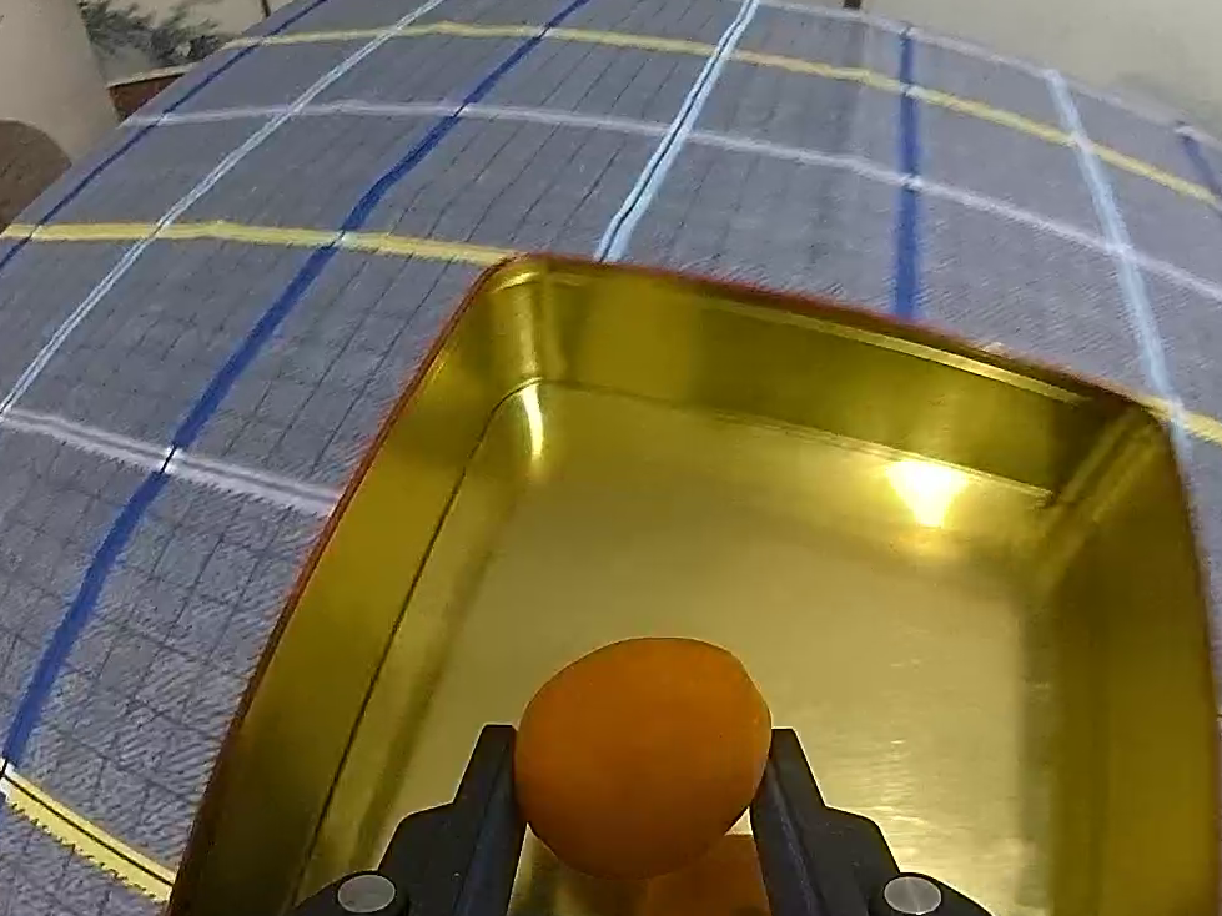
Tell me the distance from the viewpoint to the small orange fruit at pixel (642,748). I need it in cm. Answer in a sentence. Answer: The depth is 9.8 centimeters.
